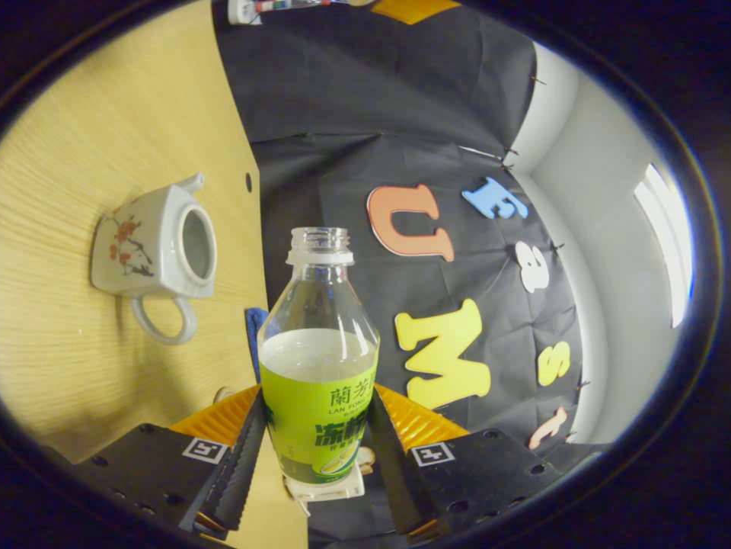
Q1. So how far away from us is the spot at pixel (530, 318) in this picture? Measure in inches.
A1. 33

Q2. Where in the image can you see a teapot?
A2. (158, 251)

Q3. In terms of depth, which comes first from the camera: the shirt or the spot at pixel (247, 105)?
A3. not visible

